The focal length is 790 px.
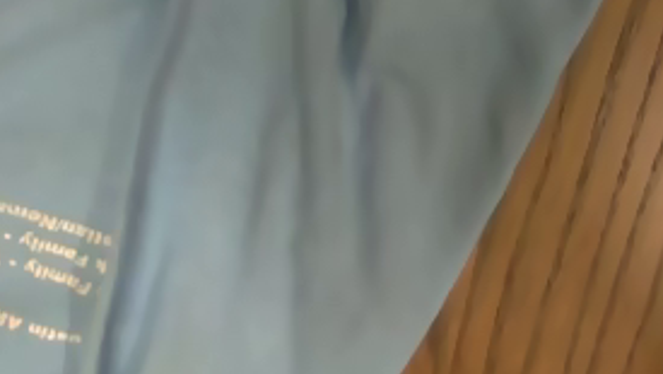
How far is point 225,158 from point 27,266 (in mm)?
72

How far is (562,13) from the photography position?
0.211 meters

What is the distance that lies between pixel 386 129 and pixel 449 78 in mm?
22

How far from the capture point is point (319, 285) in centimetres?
23.6

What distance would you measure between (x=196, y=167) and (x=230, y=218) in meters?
0.018

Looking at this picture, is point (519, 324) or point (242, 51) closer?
point (242, 51)

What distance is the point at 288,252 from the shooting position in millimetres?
233

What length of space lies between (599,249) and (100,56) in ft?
0.504

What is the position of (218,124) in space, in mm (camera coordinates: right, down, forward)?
(-32, -18, 223)

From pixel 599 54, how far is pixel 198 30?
0.357 ft

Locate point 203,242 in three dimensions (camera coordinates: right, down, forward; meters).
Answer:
(-0.038, 0.017, 0.233)

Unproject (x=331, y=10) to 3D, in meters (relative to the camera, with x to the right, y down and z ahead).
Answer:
(0.000, -0.047, 0.212)

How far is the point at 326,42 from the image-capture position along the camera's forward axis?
0.704ft

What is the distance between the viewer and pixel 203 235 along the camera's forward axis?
0.233 m

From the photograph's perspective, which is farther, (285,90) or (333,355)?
(333,355)

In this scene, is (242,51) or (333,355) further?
(333,355)

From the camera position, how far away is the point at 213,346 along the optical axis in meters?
0.244

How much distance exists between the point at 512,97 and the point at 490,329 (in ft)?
0.236

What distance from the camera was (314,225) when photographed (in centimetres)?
23.1

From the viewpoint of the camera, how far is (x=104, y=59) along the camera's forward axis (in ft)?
0.716

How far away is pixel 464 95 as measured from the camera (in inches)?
8.58
